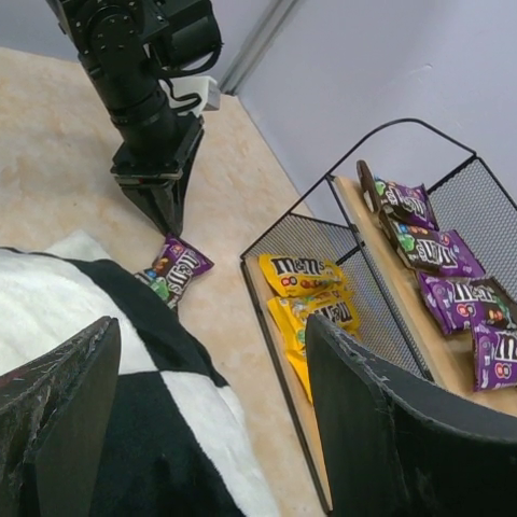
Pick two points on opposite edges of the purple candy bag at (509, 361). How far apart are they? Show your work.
Actual size ≈ 4.6 cm
Edges: (508, 330), (511, 385)
Size in the image = √((511 − 508)² + (385 − 330)²) = 55 px
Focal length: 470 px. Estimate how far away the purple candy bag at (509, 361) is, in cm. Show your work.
Distance = focal length × actual size / size in the image = 470 × 4.6 / 55 = 39.3 cm
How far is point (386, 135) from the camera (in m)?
0.685
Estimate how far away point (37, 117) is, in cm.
53.0
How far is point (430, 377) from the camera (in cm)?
37.3
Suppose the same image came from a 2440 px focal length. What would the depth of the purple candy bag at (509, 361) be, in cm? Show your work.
Distance = focal length × actual size / size in the image = 2440 × 4.6 / 55 = 204.1 cm
